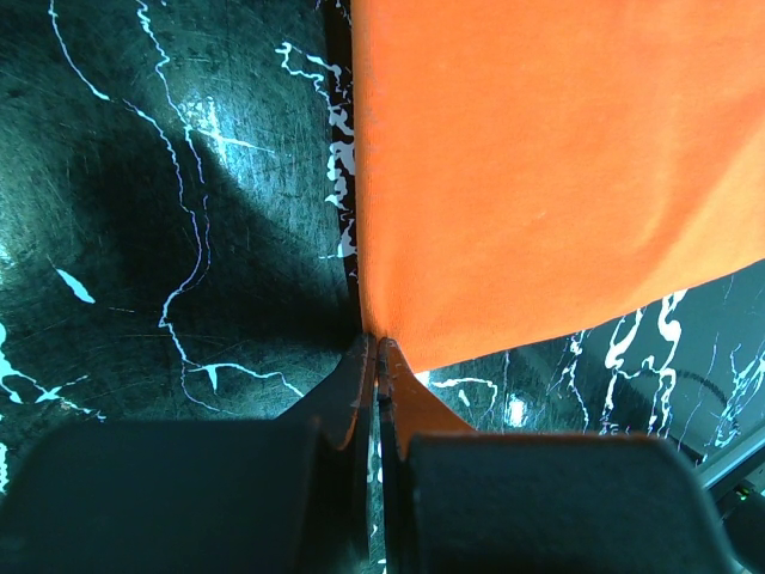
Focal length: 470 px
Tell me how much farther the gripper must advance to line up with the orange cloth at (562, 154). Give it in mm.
Something like 52 millimetres.
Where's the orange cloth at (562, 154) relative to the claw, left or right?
Easy: right.
